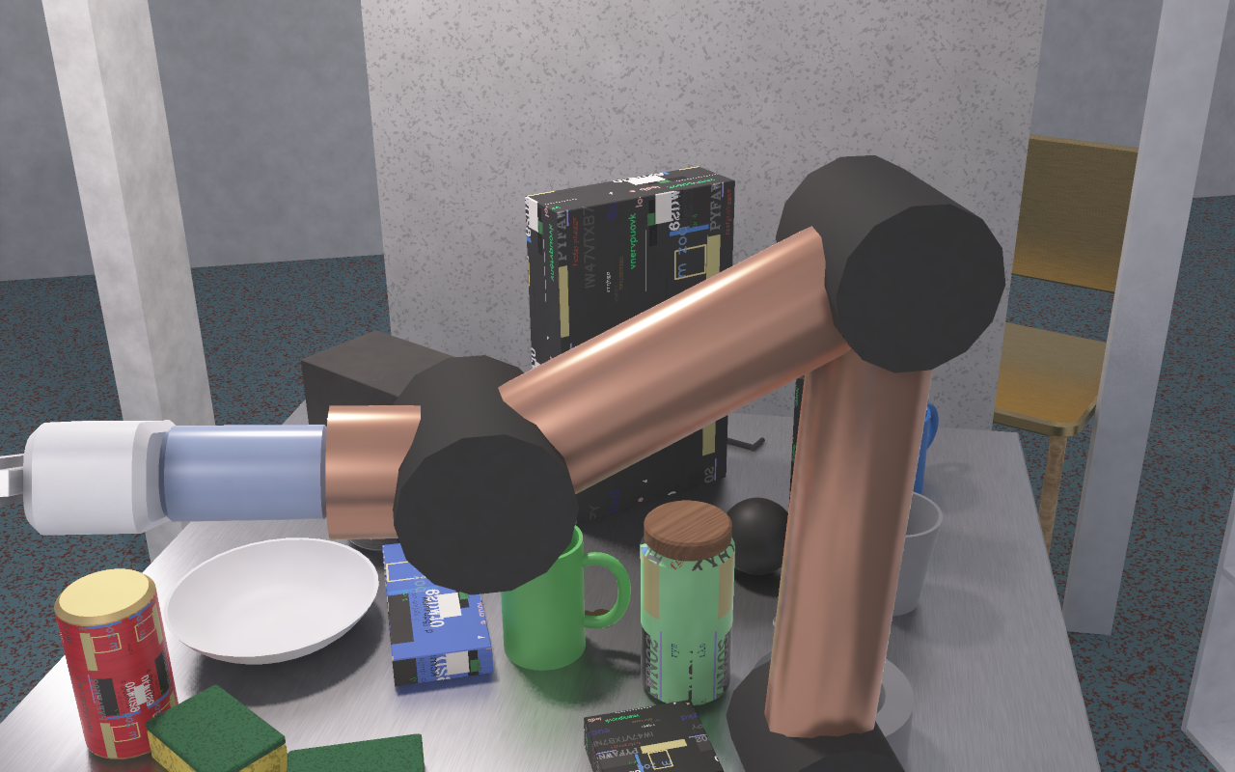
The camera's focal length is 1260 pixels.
Prompt: which one is more distant the point at column 397, row 376 or the ball at column 758, row 535
Response: the point at column 397, row 376

Prompt: Need to know the nearer one: the point at column 161, row 546 or the point at column 856, row 360.
Response: the point at column 856, row 360

Prompt: What's the range from the camera to the mug at column 558, row 610? No need to be exact.
Response: 96 centimeters

Prompt: whether the point at column 684, row 446 is farther from the viewer than the point at column 715, row 535
Answer yes or no.
Response: yes

Prompt: Which sits in front relative to the camera, the point at column 798, row 733 or the sponge at column 215, row 736?
Response: the point at column 798, row 733

